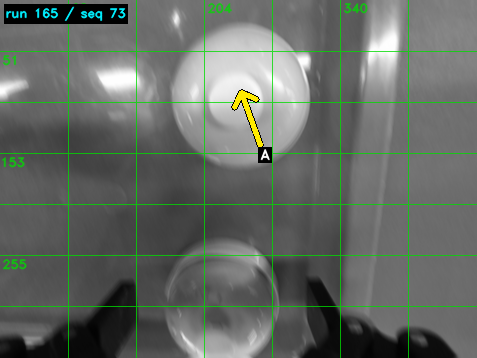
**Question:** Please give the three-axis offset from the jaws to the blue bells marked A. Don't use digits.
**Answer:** One centimetre to the right, ten centimetres up, five centimetres back.

